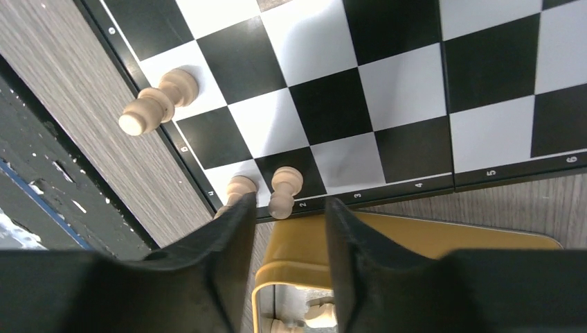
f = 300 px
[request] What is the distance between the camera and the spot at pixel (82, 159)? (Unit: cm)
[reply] About 21 centimeters from the camera.
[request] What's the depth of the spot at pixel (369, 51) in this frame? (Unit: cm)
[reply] The depth is 12 centimeters.
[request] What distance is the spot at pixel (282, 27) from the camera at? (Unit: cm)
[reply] Close to 12 centimeters.
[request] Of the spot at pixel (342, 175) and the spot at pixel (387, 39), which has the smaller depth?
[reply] The spot at pixel (387, 39) is closest.
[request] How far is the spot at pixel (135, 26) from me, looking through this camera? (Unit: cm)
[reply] Looks like 13 centimeters.
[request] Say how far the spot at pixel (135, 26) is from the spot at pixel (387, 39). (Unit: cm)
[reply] My estimate is 11 centimeters.
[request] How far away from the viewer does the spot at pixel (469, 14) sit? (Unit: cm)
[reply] Looks like 11 centimeters.
